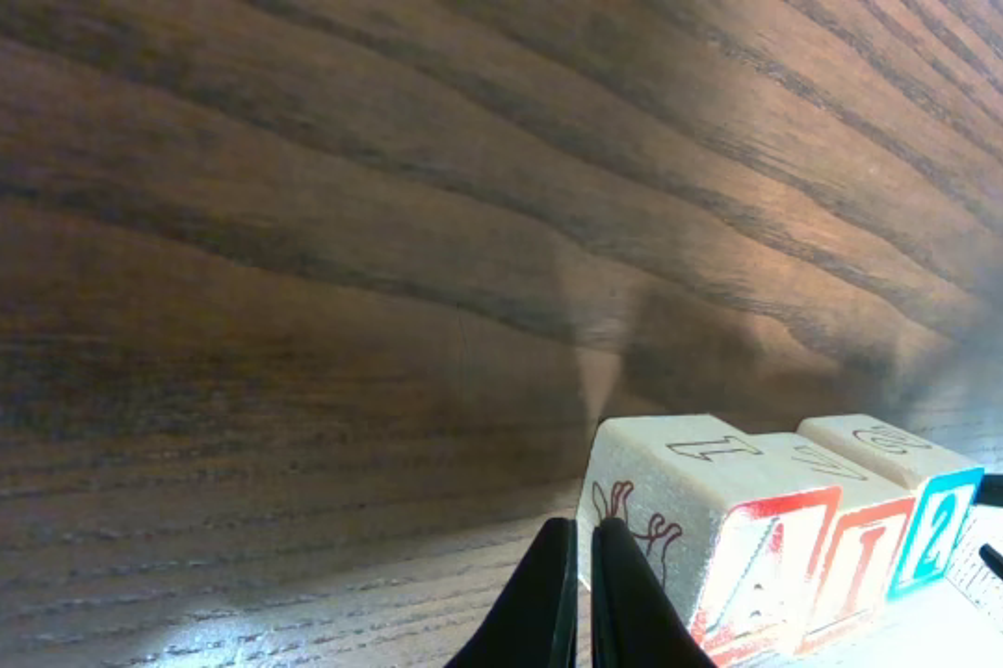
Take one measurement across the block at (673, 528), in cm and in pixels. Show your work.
Physical span ≈ 4.1 cm
Opposite edges: (581, 503), (815, 568)
Span in pixels = sqrt((815 - 581)^2 + (568 - 503)^2) = 243 px
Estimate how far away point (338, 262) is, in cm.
7.3
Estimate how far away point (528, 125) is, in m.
0.081
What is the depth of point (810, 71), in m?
0.109
